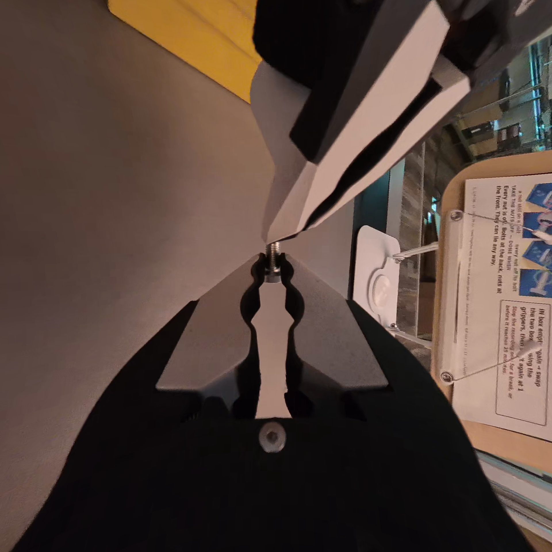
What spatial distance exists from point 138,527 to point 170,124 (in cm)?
25.1

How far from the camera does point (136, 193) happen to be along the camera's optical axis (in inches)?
7.41

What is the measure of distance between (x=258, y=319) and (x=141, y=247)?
5.51 inches

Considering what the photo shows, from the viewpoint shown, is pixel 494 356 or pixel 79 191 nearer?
pixel 79 191

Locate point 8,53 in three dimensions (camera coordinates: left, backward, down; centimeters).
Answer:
(16.5, -14.3, -13.8)

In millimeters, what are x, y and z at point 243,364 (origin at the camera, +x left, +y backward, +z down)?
(10, -70, 27)

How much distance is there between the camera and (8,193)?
14.4 centimetres

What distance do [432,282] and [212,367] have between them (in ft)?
9.43

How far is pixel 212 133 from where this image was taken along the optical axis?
8.98 inches

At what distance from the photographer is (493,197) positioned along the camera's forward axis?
270mm

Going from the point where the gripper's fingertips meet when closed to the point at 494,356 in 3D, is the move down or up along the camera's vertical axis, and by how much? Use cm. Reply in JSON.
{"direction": "down", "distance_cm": 10.3}

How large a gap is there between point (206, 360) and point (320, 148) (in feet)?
0.24

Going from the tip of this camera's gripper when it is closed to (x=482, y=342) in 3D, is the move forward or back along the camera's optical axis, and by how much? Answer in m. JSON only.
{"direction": "forward", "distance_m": 0.111}

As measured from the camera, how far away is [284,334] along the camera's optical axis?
294 millimetres

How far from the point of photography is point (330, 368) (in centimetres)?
6.9

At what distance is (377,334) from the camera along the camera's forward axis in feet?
0.26

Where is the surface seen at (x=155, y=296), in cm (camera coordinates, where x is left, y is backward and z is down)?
(10.3, -19.8, 1.8)

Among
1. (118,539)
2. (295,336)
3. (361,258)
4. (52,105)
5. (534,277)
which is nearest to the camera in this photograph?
(118,539)

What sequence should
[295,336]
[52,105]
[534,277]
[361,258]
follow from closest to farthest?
[295,336], [52,105], [534,277], [361,258]

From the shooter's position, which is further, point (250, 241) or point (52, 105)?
point (250, 241)

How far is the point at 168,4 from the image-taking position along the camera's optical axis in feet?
0.53

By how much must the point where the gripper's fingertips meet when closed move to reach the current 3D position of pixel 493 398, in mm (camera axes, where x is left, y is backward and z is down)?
(-242, -103, 149)

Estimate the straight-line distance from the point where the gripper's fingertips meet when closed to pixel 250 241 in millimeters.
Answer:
112

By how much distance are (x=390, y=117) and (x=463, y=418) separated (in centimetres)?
33.6

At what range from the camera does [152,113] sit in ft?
0.64

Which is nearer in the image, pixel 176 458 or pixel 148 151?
pixel 176 458

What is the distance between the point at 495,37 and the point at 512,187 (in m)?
0.28
